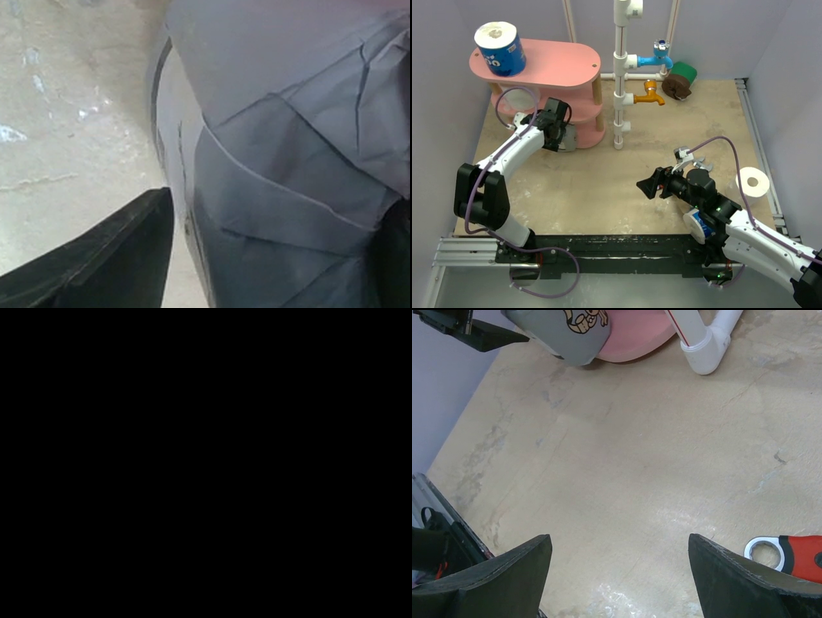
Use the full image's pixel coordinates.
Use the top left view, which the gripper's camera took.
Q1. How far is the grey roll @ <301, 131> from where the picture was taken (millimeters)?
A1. 111mm.

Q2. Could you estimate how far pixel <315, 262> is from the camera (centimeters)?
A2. 11.9cm.

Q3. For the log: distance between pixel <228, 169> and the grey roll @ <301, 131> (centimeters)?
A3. 1.6cm.

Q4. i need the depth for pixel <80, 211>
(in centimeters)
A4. 25.8cm.

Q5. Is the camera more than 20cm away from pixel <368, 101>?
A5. Nope.

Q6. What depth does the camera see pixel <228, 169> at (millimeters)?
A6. 115mm.

